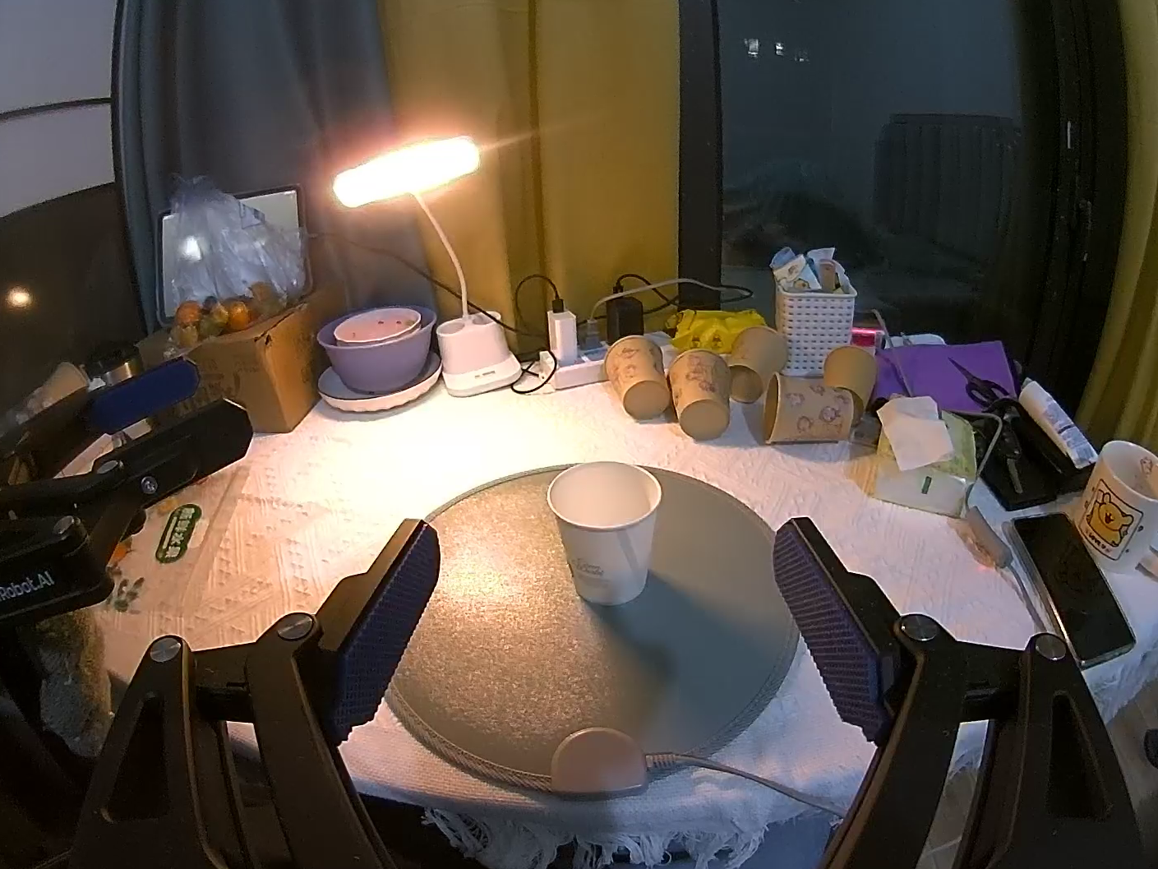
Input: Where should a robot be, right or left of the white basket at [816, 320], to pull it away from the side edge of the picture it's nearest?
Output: left
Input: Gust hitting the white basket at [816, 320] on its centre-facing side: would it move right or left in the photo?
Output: right
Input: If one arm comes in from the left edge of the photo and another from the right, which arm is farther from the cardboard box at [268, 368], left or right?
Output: right
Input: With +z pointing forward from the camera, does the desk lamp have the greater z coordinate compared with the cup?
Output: yes
